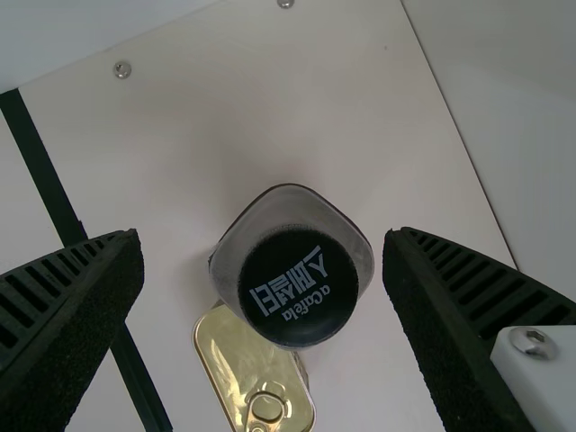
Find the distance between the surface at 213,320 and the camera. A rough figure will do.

The surface at 213,320 sits about 23 centimetres away.

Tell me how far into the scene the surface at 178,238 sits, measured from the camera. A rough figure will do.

I'd estimate 27 centimetres.

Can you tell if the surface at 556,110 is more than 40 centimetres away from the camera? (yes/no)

no

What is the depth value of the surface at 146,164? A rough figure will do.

The camera is 27 centimetres from the surface at 146,164.

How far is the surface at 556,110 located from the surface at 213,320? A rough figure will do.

They're about 23 centimetres apart.

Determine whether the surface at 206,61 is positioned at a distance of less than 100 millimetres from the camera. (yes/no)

no

